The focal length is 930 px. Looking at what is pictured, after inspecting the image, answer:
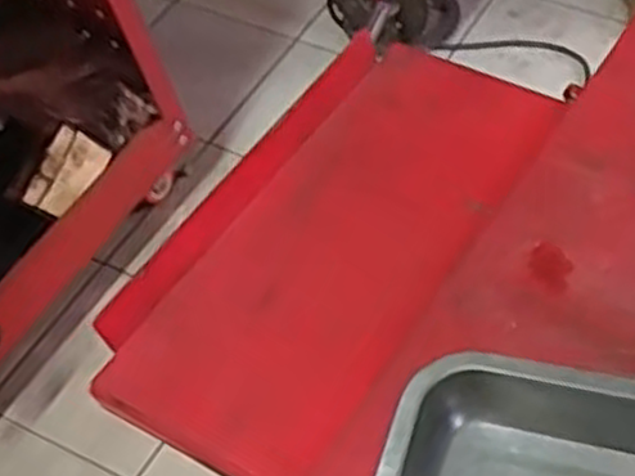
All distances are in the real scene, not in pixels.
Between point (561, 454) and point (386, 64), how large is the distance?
1.176 ft

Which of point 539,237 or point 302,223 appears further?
point 302,223

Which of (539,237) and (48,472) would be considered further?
(48,472)

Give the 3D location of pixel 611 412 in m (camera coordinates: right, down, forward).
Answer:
(0.166, 0.098, 0.504)

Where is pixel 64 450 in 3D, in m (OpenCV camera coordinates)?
(-0.245, 0.212, 0.953)

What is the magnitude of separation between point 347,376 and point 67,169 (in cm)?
53.2

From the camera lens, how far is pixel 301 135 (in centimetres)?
71.6

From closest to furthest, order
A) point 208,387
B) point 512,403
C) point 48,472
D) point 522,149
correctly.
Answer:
point 512,403 < point 208,387 < point 522,149 < point 48,472

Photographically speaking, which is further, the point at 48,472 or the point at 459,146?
the point at 48,472

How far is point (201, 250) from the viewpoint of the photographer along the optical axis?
67.0cm

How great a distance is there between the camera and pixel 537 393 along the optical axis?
515mm

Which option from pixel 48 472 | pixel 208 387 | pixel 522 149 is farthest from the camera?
pixel 48 472

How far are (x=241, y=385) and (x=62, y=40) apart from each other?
58.3 centimetres

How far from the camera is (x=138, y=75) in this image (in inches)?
40.32

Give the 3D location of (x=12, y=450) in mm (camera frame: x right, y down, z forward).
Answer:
(-301, 215, 977)

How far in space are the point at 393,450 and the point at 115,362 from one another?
22.6 cm

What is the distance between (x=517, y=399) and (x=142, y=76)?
0.63 metres

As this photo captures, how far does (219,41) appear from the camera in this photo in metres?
1.29

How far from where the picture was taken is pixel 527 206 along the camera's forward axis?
625 millimetres

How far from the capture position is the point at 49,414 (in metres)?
1.01

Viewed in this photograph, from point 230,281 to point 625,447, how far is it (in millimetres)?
285

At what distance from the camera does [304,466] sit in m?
0.55

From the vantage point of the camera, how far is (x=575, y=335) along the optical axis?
563 millimetres
